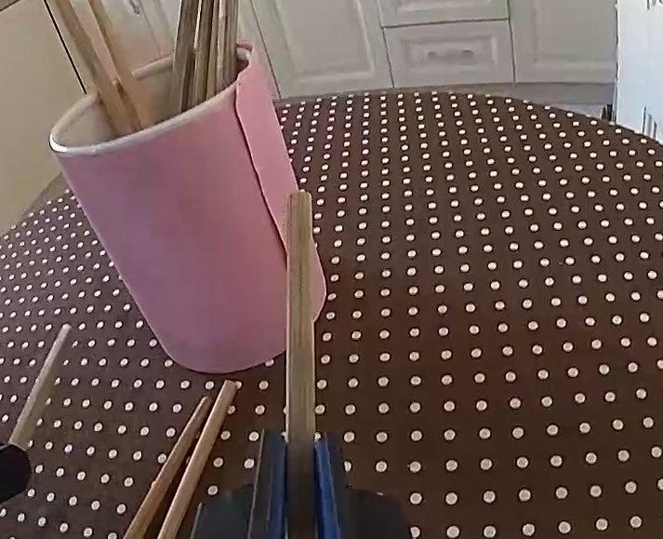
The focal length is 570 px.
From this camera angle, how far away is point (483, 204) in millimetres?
276

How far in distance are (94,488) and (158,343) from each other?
7.6 centimetres

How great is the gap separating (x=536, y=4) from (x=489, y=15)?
0.486ft

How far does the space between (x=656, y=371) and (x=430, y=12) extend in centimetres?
164.3

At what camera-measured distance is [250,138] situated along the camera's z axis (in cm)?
18.1

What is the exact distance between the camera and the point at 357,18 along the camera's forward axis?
166.4 centimetres

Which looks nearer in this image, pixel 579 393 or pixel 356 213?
pixel 579 393

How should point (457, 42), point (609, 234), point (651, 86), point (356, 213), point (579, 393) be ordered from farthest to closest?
point (457, 42)
point (651, 86)
point (356, 213)
point (609, 234)
point (579, 393)

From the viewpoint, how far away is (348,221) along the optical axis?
0.288m

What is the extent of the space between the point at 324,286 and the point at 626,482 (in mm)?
148

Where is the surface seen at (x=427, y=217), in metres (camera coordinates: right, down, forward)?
(0.047, -0.026, 0.277)

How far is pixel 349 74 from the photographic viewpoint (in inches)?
71.31

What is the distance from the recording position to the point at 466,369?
0.680 ft

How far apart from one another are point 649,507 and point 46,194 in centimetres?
206.5

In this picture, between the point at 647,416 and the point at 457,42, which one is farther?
the point at 457,42

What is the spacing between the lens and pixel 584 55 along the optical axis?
1565mm

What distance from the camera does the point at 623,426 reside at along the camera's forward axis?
0.174 meters

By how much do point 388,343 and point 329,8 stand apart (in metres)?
1.665

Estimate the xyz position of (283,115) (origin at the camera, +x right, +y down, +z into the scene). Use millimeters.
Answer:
(-33, -109, 397)

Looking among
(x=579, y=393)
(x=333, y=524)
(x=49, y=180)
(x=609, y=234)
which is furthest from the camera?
(x=49, y=180)

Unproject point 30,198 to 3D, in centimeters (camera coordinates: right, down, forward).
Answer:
(-103.5, -25.8, 178.2)

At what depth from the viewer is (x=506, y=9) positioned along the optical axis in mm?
1536

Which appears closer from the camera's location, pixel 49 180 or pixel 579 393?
pixel 579 393
